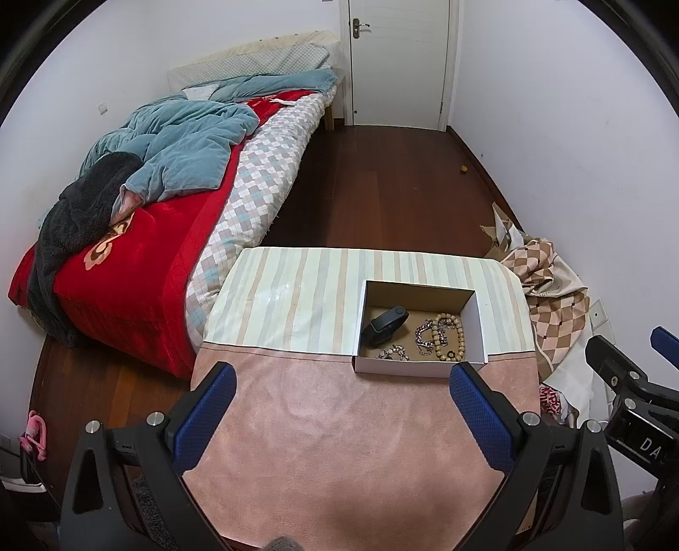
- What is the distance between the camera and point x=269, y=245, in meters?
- 1.161 meters
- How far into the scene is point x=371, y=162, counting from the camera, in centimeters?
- 159.5 centimeters
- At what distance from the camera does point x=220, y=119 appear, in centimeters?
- 74.3 centimeters
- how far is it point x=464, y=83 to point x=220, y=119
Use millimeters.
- 1839 millimeters
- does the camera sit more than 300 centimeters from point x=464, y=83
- No
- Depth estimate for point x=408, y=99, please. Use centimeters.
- 178.4 centimeters
